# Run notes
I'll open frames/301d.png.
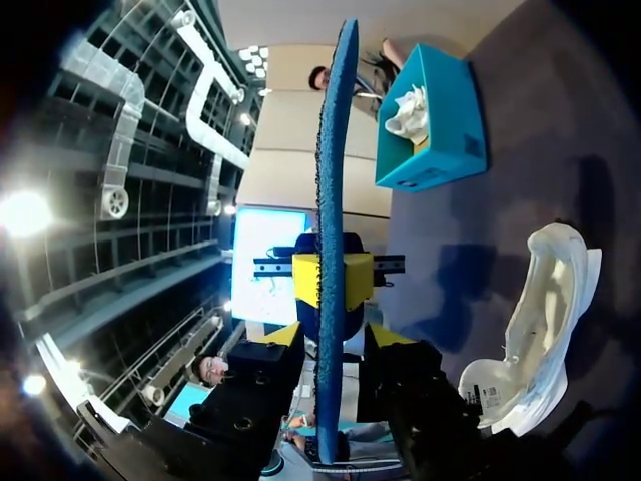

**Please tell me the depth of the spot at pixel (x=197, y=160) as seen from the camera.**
The range from the camera to the spot at pixel (x=197, y=160) is 4.40 metres.

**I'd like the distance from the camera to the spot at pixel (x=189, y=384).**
The z-distance from the camera to the spot at pixel (x=189, y=384) is 1.92 metres.

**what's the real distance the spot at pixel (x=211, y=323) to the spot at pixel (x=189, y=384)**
Measured point to point, the spot at pixel (x=211, y=323) and the spot at pixel (x=189, y=384) are 3.81 metres apart.

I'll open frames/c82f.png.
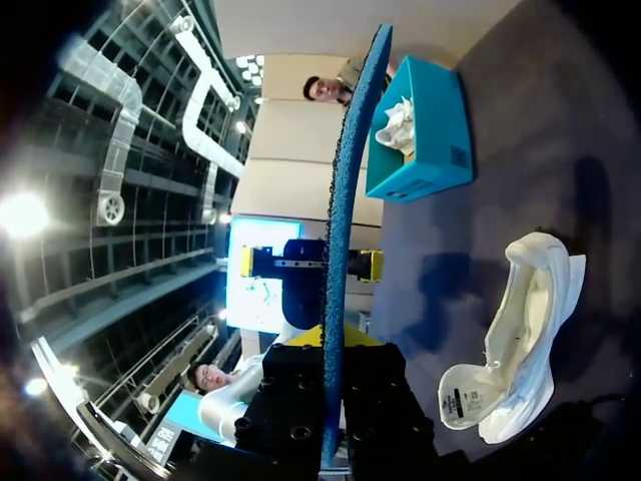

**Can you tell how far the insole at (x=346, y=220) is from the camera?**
The picture puts the insole at (x=346, y=220) at a depth of 0.07 metres.

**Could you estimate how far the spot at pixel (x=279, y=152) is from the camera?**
The spot at pixel (x=279, y=152) lies at roughly 2.04 metres from the camera.

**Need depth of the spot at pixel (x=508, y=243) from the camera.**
Relative to the camera, the spot at pixel (x=508, y=243) sits at a depth of 0.25 metres.

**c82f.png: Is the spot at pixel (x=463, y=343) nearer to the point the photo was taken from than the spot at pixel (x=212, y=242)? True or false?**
true

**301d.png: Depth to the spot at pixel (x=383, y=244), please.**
The distance from the camera to the spot at pixel (x=383, y=244) is 2.04 metres.

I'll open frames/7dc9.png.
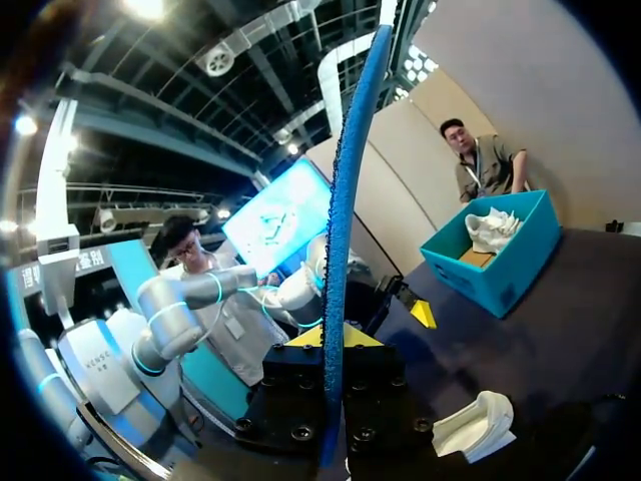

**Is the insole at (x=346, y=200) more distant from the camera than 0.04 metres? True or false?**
true

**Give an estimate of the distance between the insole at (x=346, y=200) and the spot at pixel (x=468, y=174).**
The insole at (x=346, y=200) and the spot at pixel (x=468, y=174) are 1.63 metres apart.

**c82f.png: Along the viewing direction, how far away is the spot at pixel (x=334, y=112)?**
The range from the camera to the spot at pixel (x=334, y=112) is 2.06 metres.

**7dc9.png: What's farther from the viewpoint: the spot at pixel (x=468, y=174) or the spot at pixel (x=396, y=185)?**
Ranking the spot at pixel (x=468, y=174) and the spot at pixel (x=396, y=185) by depth, the farther comes out as the spot at pixel (x=396, y=185).

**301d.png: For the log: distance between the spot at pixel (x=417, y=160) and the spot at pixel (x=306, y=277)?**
distance from the spot at pixel (x=417, y=160) to the spot at pixel (x=306, y=277) is roughly 0.36 metres

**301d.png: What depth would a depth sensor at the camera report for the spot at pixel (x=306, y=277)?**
The camera is separated from the spot at pixel (x=306, y=277) by 0.11 metres.

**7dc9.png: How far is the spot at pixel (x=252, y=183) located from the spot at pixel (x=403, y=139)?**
The real-world distance between the spot at pixel (x=252, y=183) and the spot at pixel (x=403, y=139) is approximately 5.24 metres.

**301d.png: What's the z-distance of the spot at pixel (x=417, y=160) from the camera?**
From the lens, the spot at pixel (x=417, y=160) is about 0.36 metres away.

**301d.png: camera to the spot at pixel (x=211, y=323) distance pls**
From the lens, the spot at pixel (x=211, y=323) is about 5.30 metres away.

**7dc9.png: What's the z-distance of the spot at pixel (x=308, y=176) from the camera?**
Along the camera's viewing axis, the spot at pixel (x=308, y=176) is 1.81 metres out.

